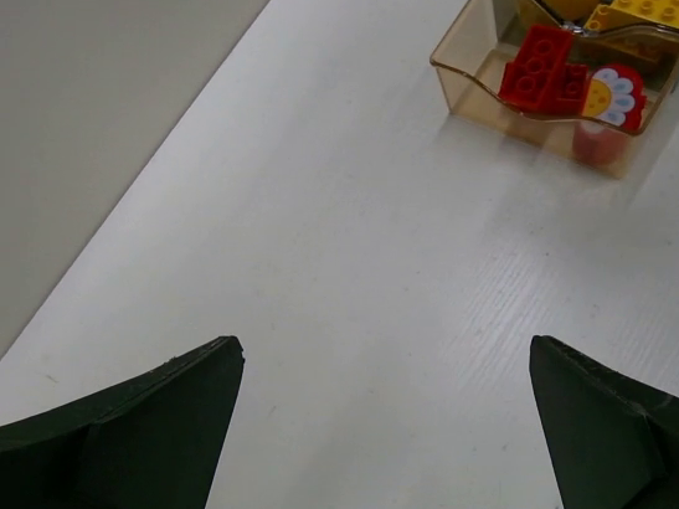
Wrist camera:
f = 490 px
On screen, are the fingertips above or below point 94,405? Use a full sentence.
The fingertips appear above point 94,405 in the picture.

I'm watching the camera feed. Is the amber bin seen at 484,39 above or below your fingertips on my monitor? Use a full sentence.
In the camera image, the amber bin seen at 484,39 is above the fingertips.

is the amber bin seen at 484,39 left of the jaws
No.

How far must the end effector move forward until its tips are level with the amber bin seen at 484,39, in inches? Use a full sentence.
The gripper's remaining advance to be level with the amber bin seen at 484,39 is 13.0 in.

